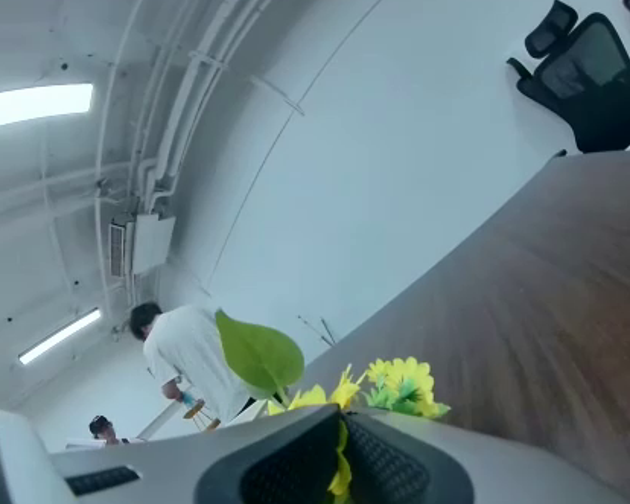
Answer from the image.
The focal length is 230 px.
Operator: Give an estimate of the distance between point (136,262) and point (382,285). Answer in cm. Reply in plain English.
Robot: A string stretched from point (136,262) to point (382,285) would measure 283.4 cm.
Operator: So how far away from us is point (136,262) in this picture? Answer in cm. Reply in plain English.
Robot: The range from the camera to point (136,262) is 247.9 cm.
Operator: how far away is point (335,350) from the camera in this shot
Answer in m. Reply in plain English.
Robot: The distance between the lens and point (335,350) is 0.774 m.
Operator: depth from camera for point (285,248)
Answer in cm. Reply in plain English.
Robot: From where the picture was taken, point (285,248) is about 224.4 cm away.
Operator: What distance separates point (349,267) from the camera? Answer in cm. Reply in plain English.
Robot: From the viewpoint of this photo, point (349,267) is 197.9 cm away.
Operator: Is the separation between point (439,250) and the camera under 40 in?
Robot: no
